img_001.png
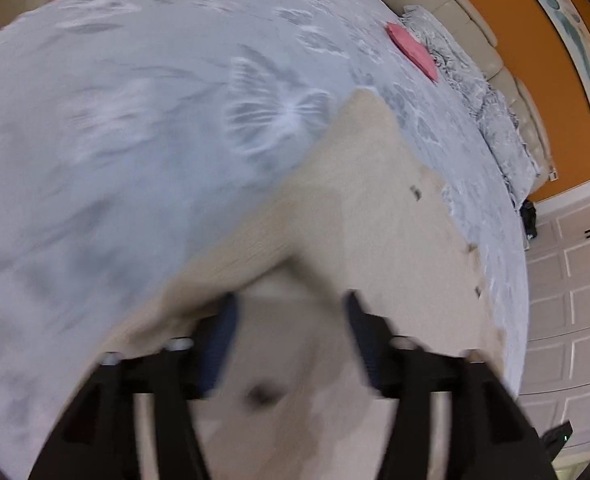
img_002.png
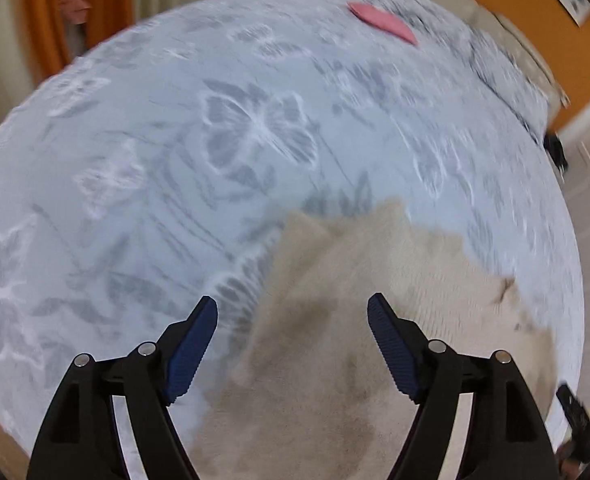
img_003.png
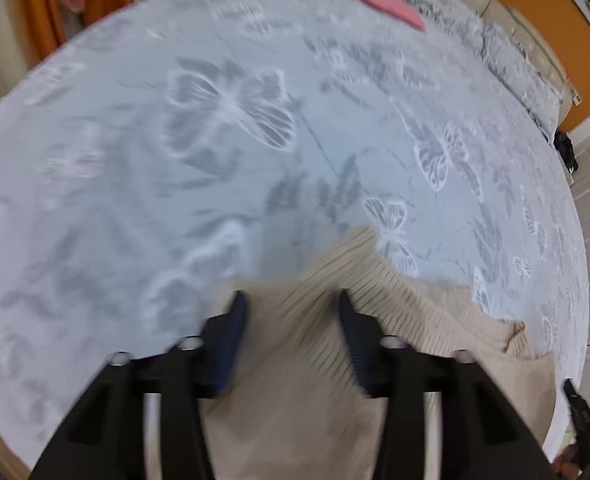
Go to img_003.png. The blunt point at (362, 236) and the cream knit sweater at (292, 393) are 10.5 cm apart.
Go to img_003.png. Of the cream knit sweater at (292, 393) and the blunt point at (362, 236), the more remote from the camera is the blunt point.
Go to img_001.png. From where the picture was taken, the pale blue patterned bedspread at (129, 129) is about 12.0 cm away.
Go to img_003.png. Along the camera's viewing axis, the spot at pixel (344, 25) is 31.2 cm out.
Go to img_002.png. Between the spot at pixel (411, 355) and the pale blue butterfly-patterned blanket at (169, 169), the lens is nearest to the spot at pixel (411, 355).
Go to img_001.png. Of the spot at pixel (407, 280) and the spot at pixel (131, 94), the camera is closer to the spot at pixel (131, 94).
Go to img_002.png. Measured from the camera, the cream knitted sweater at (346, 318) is 17.5 cm away.
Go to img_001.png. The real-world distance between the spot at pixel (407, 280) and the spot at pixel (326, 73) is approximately 24.7 cm.
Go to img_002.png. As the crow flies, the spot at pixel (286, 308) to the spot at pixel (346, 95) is 27.7 cm.
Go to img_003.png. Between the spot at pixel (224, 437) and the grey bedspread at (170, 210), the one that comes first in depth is the spot at pixel (224, 437).
